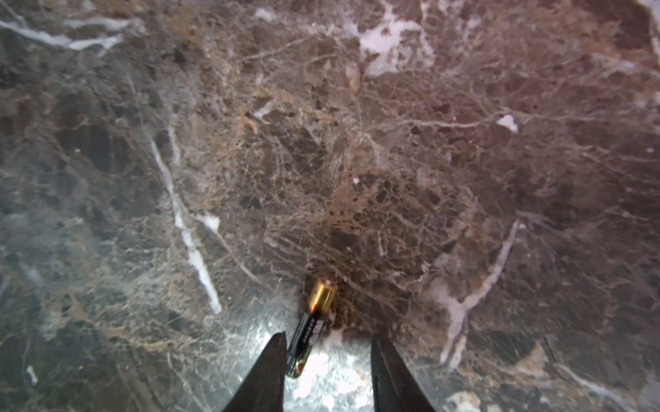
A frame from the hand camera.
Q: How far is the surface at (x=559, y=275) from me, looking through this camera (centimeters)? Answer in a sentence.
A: Its depth is about 10.3 centimeters.
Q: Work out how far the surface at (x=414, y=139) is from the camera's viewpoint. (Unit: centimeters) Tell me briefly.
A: Looks like 10.5 centimeters.
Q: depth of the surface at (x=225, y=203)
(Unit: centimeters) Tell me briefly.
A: Estimated at 11.1 centimeters.
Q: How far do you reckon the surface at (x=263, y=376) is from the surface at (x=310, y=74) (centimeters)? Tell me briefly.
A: Straight line: 11.2 centimeters.
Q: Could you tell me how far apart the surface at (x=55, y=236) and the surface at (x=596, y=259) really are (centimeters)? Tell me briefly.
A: roughly 25.9 centimeters
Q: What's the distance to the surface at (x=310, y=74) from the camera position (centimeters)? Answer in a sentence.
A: It's about 10.6 centimeters away.
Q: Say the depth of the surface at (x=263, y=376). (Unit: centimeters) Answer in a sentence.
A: It's about 6.8 centimeters away.
